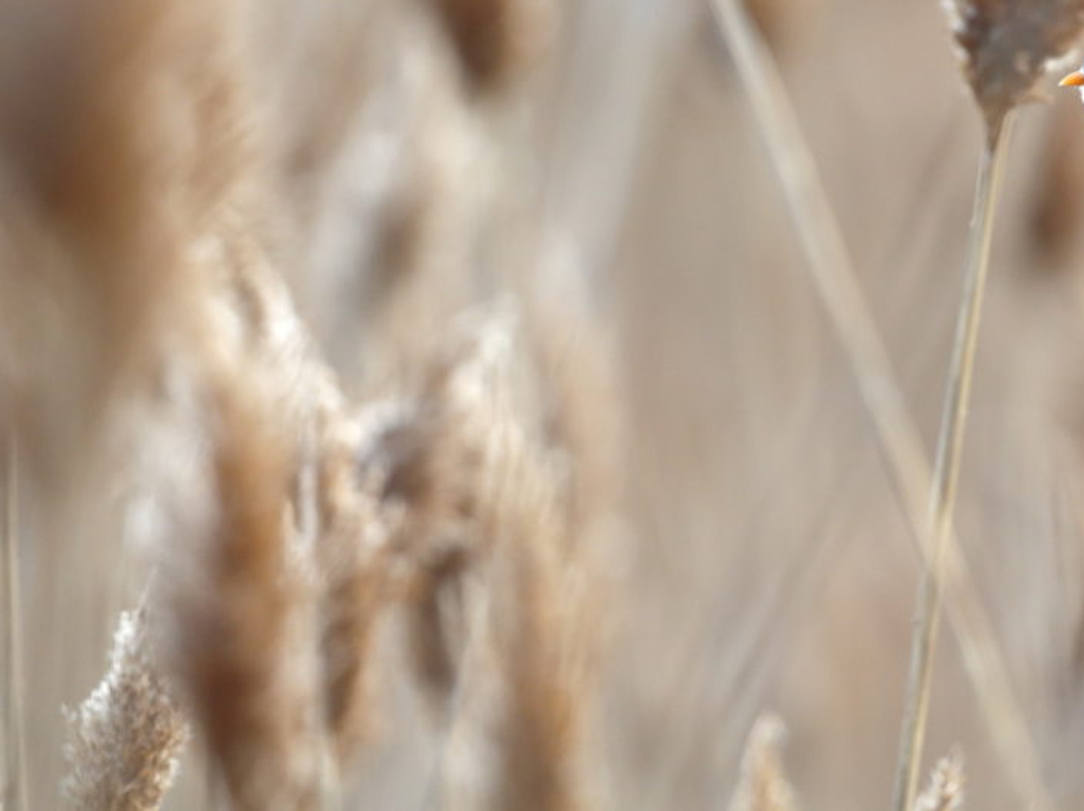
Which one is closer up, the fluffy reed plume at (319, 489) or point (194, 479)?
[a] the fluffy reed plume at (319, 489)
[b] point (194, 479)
b
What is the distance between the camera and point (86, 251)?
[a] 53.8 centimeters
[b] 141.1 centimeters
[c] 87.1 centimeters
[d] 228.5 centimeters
a
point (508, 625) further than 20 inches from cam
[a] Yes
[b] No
a
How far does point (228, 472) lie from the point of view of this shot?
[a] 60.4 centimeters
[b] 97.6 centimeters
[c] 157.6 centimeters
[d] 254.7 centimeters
a
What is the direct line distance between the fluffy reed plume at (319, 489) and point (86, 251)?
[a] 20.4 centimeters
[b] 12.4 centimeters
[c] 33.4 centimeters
a
